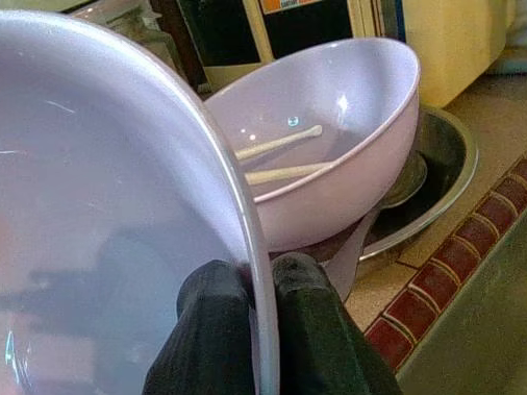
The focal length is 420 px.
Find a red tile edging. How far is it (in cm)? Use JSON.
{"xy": [403, 323], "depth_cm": 17.9}
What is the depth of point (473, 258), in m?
0.195
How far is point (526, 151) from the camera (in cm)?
23.4
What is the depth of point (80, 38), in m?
0.079
